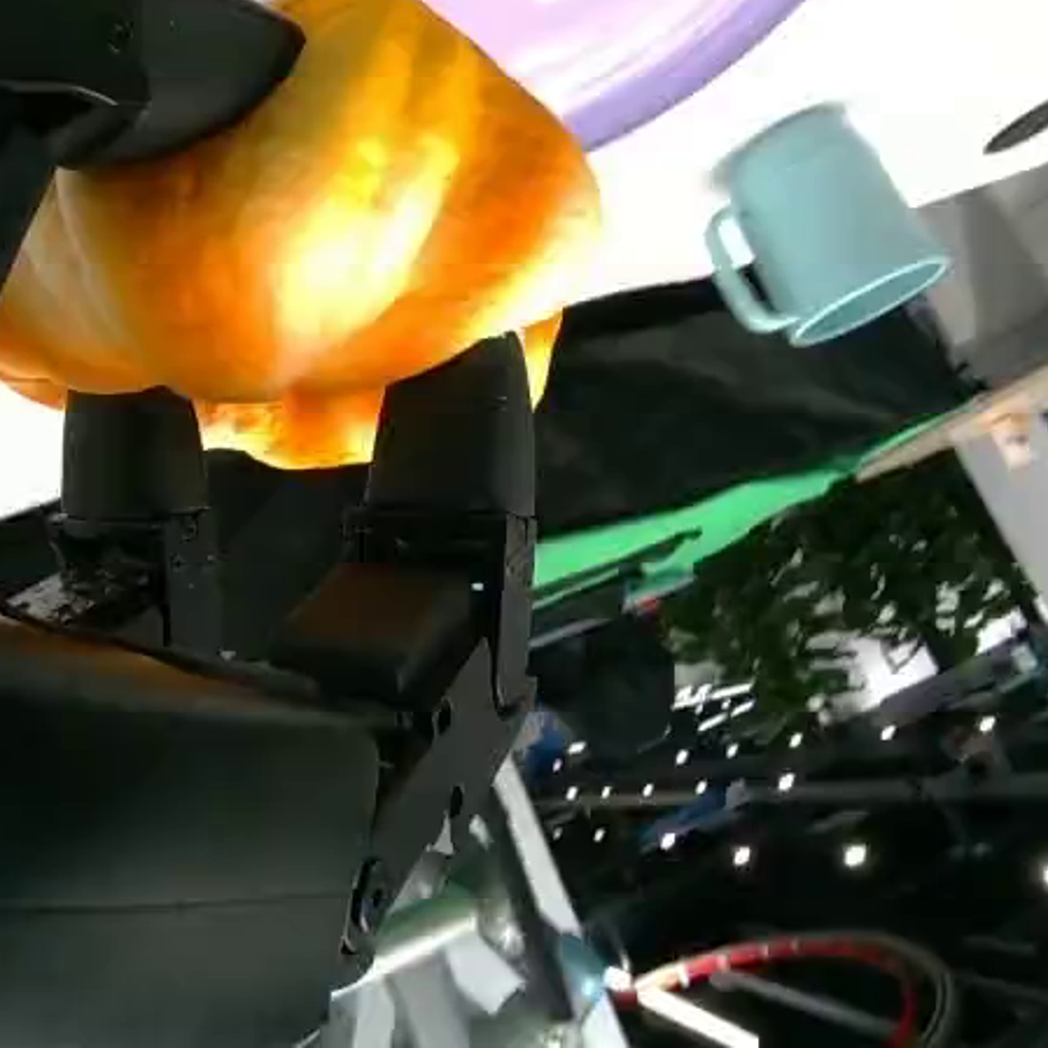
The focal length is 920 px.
range to the plate: 29 centimetres
range to the mug: 43 centimetres
the mug width estimate: 9 centimetres
the mug @ x=818, y=229 to the plate @ x=580, y=12 straight line: 19 centimetres
